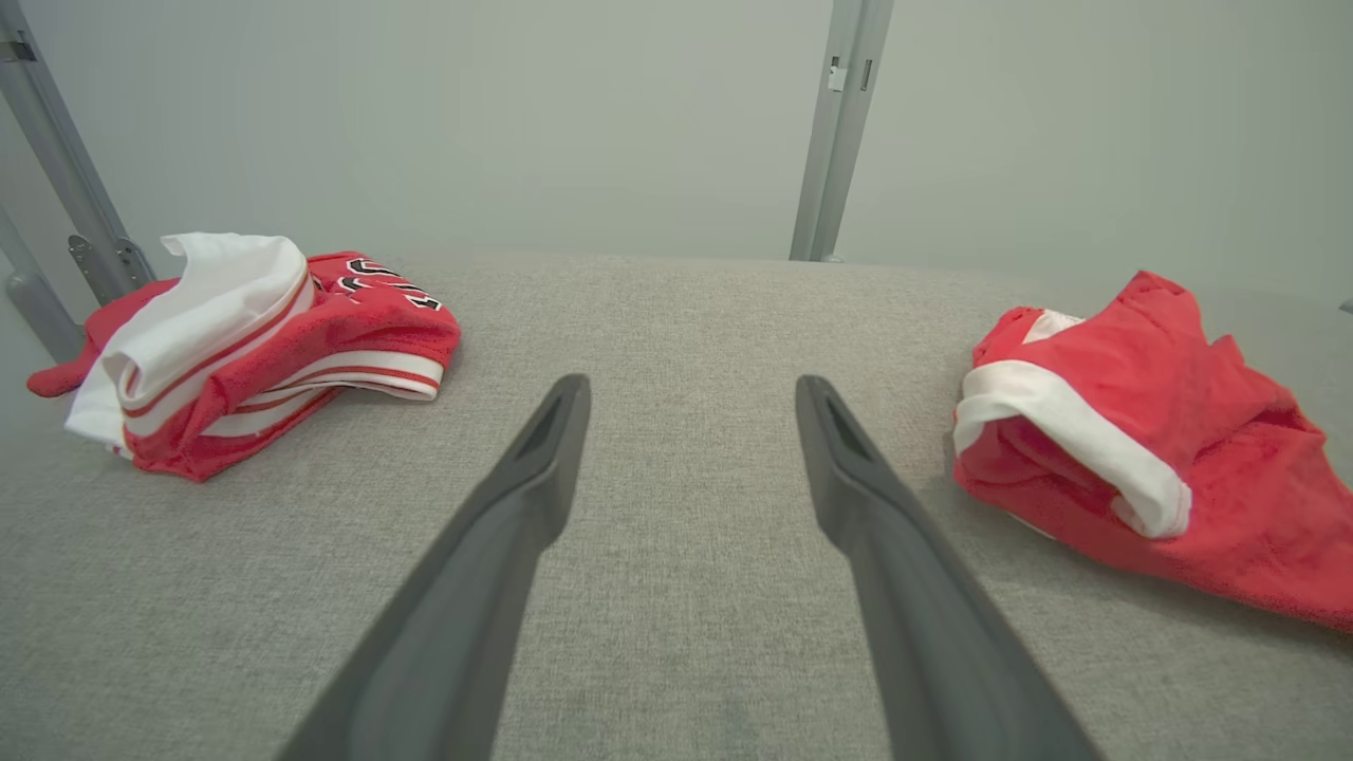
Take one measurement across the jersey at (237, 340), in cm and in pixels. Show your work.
Physical size ~ 9.8 cm
Endpoints: (200, 233), (273, 440)
Size in pixels = sqrt((273 - 200)**2 + (440 - 233)**2) = 219 px
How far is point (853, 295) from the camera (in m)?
0.37
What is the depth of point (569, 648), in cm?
16.3
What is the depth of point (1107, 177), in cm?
67.1
